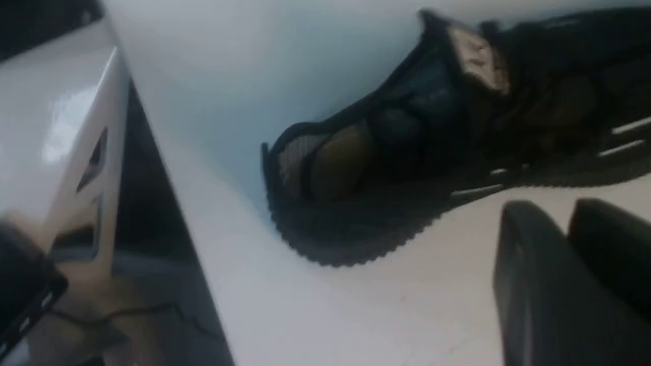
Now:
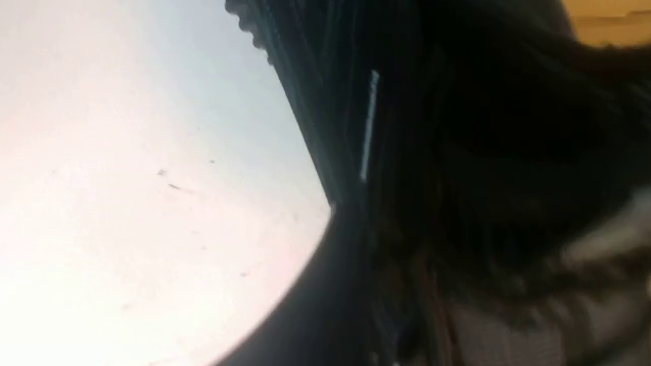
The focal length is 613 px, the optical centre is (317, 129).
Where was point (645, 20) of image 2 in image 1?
out of view
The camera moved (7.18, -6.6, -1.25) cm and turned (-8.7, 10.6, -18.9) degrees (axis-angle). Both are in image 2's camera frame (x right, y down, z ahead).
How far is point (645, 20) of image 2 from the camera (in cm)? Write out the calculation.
In image 1: out of view, so can't triangulate
Estimated depth ≈ 43.1 cm
